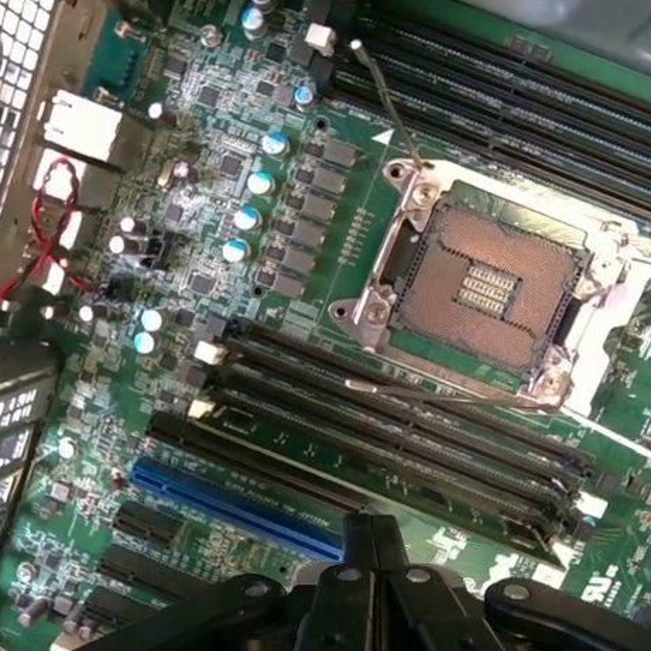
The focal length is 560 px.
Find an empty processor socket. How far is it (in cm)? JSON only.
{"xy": [480, 277], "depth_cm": 20.8}
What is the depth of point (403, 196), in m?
0.204
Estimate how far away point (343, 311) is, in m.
0.216
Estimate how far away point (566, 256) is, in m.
0.205
